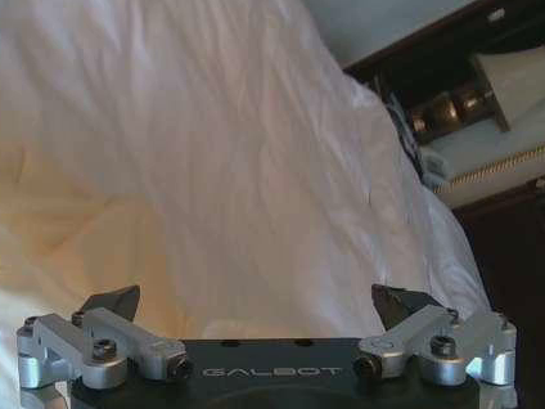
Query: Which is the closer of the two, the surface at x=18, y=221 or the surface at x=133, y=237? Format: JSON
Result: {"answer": "surface at x=18, y=221"}
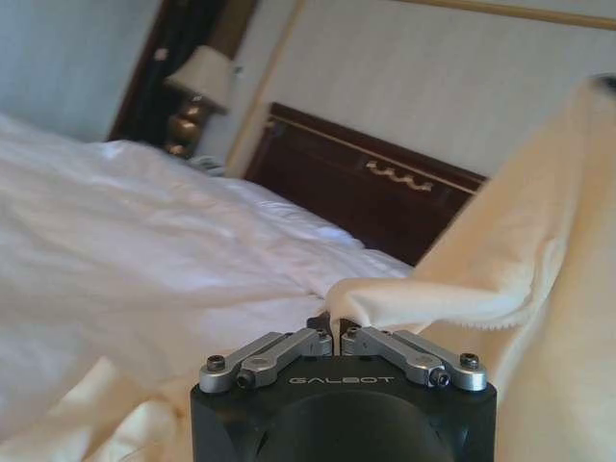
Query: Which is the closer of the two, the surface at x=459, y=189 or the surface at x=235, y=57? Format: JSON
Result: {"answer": "surface at x=459, y=189"}
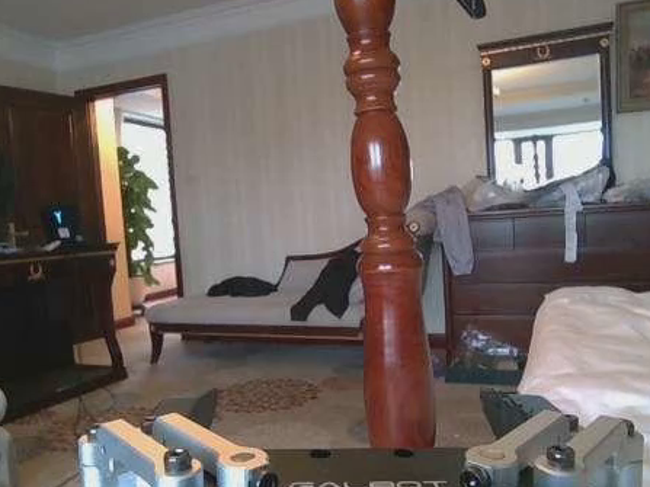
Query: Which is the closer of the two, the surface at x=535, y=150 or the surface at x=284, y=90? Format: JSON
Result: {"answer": "surface at x=535, y=150"}
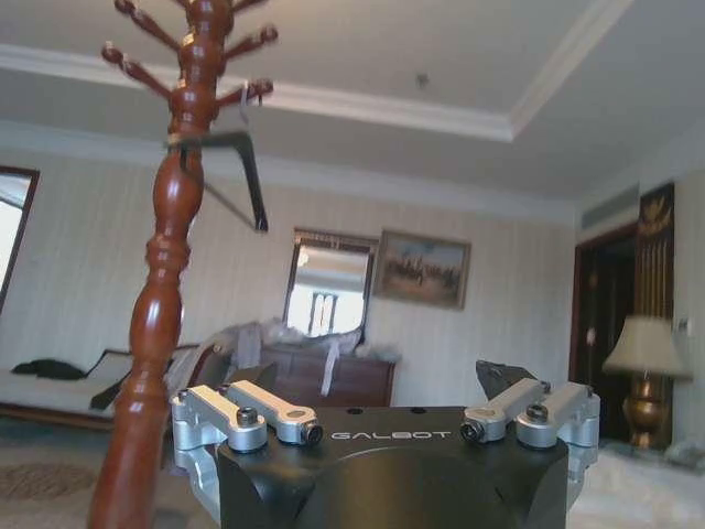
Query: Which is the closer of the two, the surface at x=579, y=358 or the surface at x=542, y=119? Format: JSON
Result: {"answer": "surface at x=542, y=119"}
